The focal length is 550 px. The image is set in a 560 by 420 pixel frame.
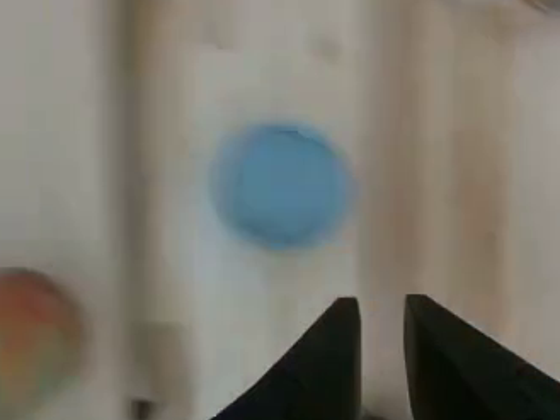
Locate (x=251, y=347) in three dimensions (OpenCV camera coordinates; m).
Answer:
(-0.016, 0.078, 0.312)

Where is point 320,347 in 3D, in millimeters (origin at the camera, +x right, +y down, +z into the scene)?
(6, 20, 80)

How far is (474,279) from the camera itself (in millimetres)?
308

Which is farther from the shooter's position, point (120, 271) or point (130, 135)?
point (130, 135)

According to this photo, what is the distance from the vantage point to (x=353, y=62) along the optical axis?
0.997 feet

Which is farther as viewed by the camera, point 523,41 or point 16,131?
point 523,41

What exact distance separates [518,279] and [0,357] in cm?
26.0

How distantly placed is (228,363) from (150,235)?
8.4 centimetres

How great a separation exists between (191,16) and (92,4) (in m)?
0.059

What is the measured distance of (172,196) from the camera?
309 millimetres

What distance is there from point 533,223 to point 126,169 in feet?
0.758

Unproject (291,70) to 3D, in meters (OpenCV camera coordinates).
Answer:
(0.007, -0.076, 0.305)

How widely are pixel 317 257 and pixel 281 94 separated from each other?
0.303 feet

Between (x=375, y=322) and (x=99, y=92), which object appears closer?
(x=99, y=92)

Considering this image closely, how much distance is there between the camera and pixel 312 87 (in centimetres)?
30.5

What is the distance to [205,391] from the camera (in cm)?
31.4

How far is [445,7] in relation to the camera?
11.88 inches

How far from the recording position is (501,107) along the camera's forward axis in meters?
0.304

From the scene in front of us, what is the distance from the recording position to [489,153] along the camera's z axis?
30.5 cm

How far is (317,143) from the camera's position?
275 mm

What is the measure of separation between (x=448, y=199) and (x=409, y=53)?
8.5 cm
